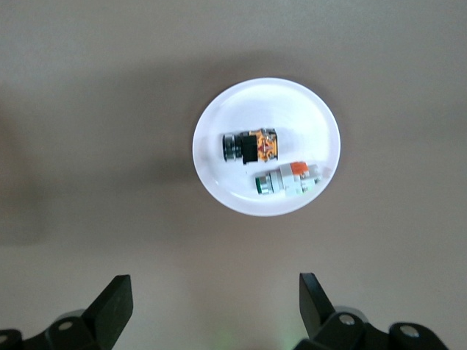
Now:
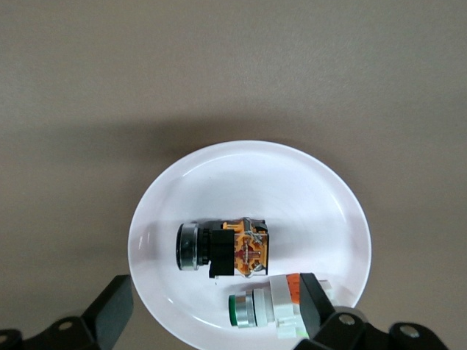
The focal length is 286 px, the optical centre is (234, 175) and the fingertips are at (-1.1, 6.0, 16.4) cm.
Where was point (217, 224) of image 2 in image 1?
[245, 133]
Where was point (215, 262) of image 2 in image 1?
[246, 154]
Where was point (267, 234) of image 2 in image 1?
[276, 135]
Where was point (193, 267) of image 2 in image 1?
[233, 159]
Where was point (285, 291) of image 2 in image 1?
[289, 170]
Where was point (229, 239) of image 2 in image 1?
[254, 141]
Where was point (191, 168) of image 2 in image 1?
[226, 99]
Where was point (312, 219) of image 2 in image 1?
[305, 127]
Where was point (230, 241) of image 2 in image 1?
[254, 142]
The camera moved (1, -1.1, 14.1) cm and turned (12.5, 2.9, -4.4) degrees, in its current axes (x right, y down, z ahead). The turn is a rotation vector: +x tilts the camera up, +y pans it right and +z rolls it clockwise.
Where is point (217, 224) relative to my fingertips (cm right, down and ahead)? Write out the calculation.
Match in image 1: (245, 133)
Lens distortion: small
Corrected for the turn = (245, 133) rotated by (-12.5, -2.9, 4.4) degrees = (231, 196)
Shift in y = 196 − 224 = -28 px
Pixels from centre = 196 − 175 = 21 px
Depth = (focal length × move down − pixels from centre × move ahead) / shift = (286 × (-1.1) − 21 × 14.1) / (-28) = (-314.6 − 296.1) / (-28) = -610.7 / (-28) = 21.8 cm
Right of the camera = (x − centre x) × depth / focal length = (217 − 234) × 21.8 / 286 = -1.3 cm
Down from the camera = (y − centre y) × depth / focal length = (224 − 175) × 21.8 / 286 = 3.7 cm
From the fingertips = (right, down, depth) − fingertips = (-1.3, 3.7, 21.8) − (-1.1, 6.0, 16.4) = (-0.2, -2.3, 5.4) cm
Between the fingers? no
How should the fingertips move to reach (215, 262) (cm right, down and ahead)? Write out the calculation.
Match in image 1: (246, 154)
Lens distortion: small
Corrected for the turn = (246, 154) rotated by (-12.5, -2.9, 4.4) degrees = (231, 217)
Shift in y = 217 − 262 = -45 px
Pixels from centre = 217 − 175 = 42 px
Depth = (focal length × move down − pixels from centre × move ahead) / shift = (286 × (-1.1) − 42 × 14.1) / (-45) = (-314.6 − 592.2) / (-45) = -906.8 / (-45) = 20.2 cm
Right of the camera = (x − centre x) × depth / focal length = (215 − 234) × 20.2 / 286 = -1.3 cm
Down from the camera = (y − centre y) × depth / focal length = (262 − 175) × 20.2 / 286 = 6.1 cm
From the fingertips = (right, down, depth) − fingertips = (-1.3, 6.1, 20.2) − (-1.1, 6.0, 16.4) = (-0.2, 0.1, 3.8) cm
Between the fingers? no
